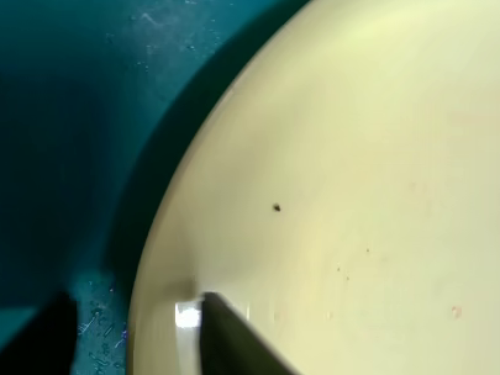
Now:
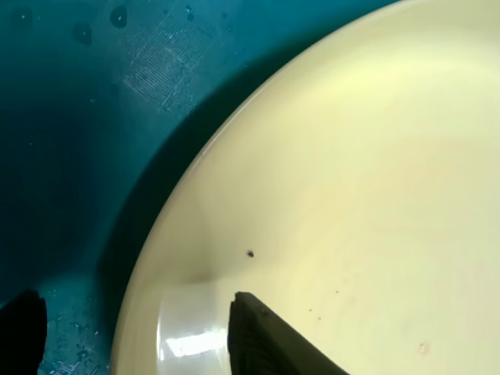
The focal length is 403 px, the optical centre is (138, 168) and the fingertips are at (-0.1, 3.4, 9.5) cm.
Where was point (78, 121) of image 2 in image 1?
[94, 60]
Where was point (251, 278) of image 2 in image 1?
[276, 235]
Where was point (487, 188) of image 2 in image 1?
out of view
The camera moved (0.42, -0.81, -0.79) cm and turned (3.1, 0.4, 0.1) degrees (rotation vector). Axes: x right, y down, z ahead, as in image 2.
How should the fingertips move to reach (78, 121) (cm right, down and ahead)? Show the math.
Match in image 1: (94, 60)
Lens distortion: small
Corrected for the turn = (94, 60) rotated by (-3.1, -0.4, -0.1) degrees = (92, 83)
Disparity in y = 83 - 121 = -38 px
Pixels from centre = 83 - 168 = -85 px
Depth = (focal length * move down - pixels from centre * move ahead) / disparity = (403 * (-0.81) - (-85) * (-0.79)) / (-38) = (-326.43 - 67.15) / (-38) = -393.58 / (-38) = 10.4 cm
Right of the camera = (x - centre x) * depth / focal length = (78 - 138) * 10.4 / 403 = -1.5 cm
Down from the camera = (y - centre y) * depth / focal length = (121 - 168) * 10.4 / 403 = -1.2 cm
From the fingertips = (right, down, depth) - fingertips = (-1.5, -1.2, 10.4) - (-0.1, 3.4, 9.5) = (-1.4, -4.6, 0.9) cm
Between the fingers? no
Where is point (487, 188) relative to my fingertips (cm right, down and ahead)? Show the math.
Match in image 1: out of view, so can't triangulate
Depth by eye: about 12.0 cm
Right of the camera: about 10.6 cm
Down from the camera: about 0.6 cm
From the fingertips = (right, down, depth) - fingertips = (10.6, 0.6, 12.0) - (-0.1, 3.4, 9.5) = (10.7, -2.8, 2.5) cm
Between the fingers? no
